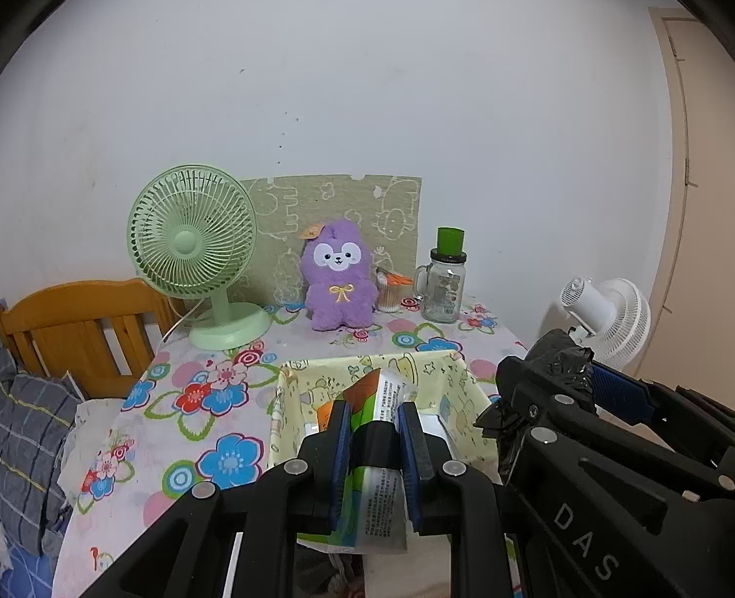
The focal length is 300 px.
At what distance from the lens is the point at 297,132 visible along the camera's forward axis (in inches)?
21.49

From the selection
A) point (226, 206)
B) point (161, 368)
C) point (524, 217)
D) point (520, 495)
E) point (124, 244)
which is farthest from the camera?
point (524, 217)

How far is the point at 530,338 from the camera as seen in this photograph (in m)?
0.85

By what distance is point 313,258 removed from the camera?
573 millimetres

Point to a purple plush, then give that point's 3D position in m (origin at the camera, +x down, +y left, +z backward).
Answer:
(338,283), at (-0.029, 0.052, -0.555)

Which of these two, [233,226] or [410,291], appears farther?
[410,291]

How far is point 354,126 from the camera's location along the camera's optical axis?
55.8 centimetres

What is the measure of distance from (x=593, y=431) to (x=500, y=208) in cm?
72.2

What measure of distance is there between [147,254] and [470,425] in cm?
49.6

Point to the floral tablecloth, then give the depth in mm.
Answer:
(211, 396), 383 mm

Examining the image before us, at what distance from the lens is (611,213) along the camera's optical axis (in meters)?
0.72

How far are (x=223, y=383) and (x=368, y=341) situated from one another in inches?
10.16

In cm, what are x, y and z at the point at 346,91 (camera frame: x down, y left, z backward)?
(-43.5, 4.5, -52.4)

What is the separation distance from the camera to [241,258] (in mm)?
446

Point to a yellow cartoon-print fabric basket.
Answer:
(289, 411)

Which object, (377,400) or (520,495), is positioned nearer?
(520,495)

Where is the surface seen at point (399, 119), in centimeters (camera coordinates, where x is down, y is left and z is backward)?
(-38.6, -6.6, -56.4)

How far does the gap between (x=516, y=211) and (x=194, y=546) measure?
81.3 cm

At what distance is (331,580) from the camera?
150 mm

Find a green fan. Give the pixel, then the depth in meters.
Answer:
(196, 253), 0.389 meters

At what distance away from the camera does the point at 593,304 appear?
61.7cm
